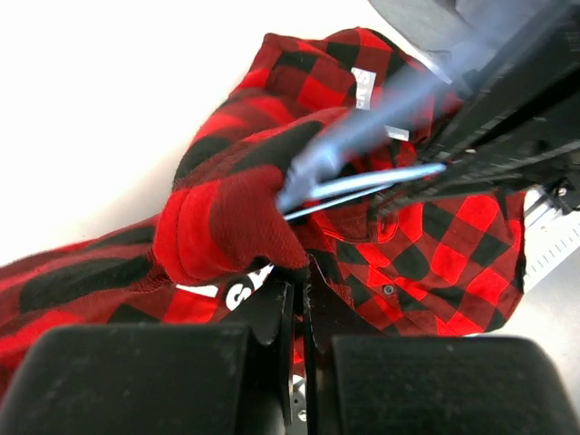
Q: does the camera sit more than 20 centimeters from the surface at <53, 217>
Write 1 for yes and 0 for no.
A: 1
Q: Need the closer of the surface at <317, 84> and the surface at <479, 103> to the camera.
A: the surface at <479, 103>
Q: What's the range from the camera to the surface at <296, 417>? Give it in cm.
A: 45.7 centimeters
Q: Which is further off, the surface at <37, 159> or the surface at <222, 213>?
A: the surface at <37, 159>
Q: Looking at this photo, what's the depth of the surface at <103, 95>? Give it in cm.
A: 41.0 centimeters
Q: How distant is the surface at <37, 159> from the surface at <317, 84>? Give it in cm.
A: 33.6 centimeters
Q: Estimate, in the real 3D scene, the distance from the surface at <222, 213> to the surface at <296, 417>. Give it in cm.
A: 43.1 centimeters
